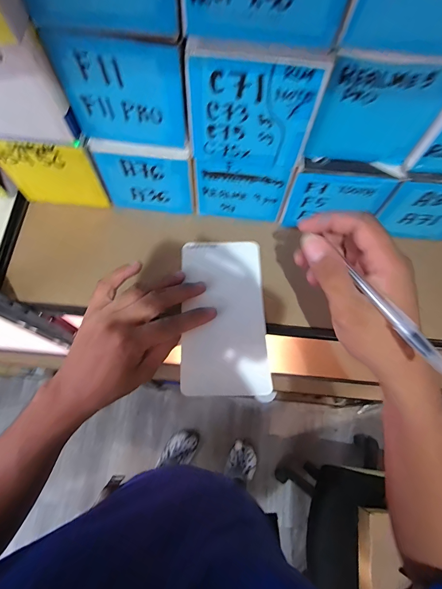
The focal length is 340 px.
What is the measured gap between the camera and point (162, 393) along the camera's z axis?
4.815 ft

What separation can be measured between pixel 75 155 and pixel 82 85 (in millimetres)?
69

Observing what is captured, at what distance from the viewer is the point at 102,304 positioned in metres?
0.332

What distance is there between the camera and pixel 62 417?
1.052ft

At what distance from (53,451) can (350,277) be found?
13.03 inches

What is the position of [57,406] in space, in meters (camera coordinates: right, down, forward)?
(-0.155, 0.106, 0.321)

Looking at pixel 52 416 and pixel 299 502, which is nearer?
pixel 52 416

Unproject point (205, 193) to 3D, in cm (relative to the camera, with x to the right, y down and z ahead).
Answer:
(-1.7, -10.6, 35.7)

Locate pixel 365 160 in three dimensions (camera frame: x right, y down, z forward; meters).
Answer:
(0.131, -0.121, 0.308)

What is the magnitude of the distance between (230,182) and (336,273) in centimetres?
14.8

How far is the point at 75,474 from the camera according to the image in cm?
135.7

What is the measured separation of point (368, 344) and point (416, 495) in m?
0.159

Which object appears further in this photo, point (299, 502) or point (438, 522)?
point (299, 502)

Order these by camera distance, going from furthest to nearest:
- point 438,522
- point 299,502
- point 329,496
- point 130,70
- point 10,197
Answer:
1. point 299,502
2. point 329,496
3. point 10,197
4. point 438,522
5. point 130,70

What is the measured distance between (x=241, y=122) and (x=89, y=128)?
0.139 meters

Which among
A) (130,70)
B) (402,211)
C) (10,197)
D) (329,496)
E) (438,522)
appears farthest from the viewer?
(329,496)

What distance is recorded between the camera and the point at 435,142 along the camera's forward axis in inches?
10.79

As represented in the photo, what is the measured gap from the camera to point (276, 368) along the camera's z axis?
715mm

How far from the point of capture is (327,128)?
28.2 centimetres

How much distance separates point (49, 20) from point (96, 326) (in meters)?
0.228

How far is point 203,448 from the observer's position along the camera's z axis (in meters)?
1.363

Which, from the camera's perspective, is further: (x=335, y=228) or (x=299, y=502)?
(x=299, y=502)

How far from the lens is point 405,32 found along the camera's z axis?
208mm
